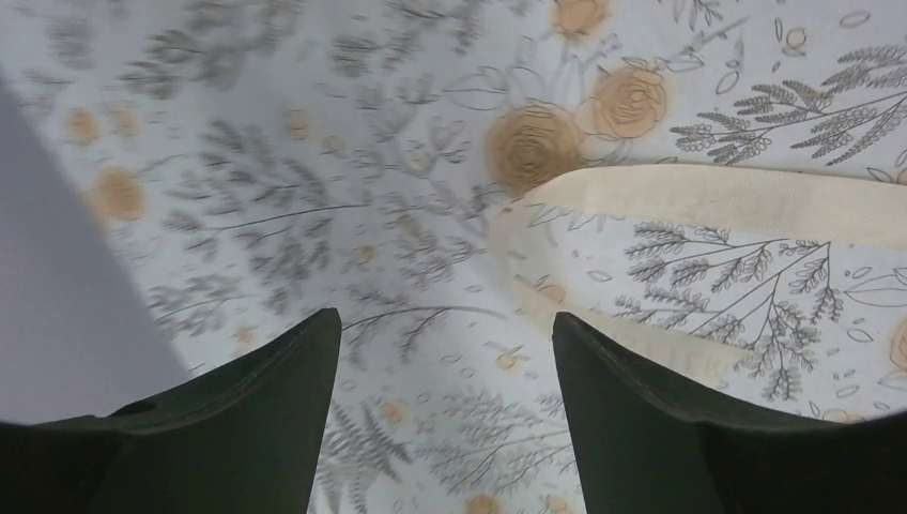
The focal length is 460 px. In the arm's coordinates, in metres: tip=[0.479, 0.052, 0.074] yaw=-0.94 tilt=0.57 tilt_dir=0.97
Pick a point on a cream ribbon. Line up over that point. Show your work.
Cream ribbon: pixel (775, 203)
Spot straight below the gripper: (481, 253)
Gap right in the picture ≈ 0.115 m
Gap up in the picture ≈ 0.030 m
Picture right, in the arm's axes = (cos(yaw), sin(yaw)) = (cos(-0.94), sin(-0.94)) = (0.590, -0.808)
Picture up, in the arm's axes = (-sin(yaw), cos(yaw)) = (0.808, 0.590)
Move = gap right × picture right + gap up × picture up = 0.115 × (0.590, -0.808) + 0.030 × (0.808, 0.590) = (0.092, -0.075) m
Goal = tip + move = (0.479, 0.052) + (0.092, -0.075) = (0.571, -0.023) m
Distance to move = √(0.092² + (-0.075)²) = 0.119 m
Lined up already (within 0.02 m)? 0.119 ≥ 0.02, so no
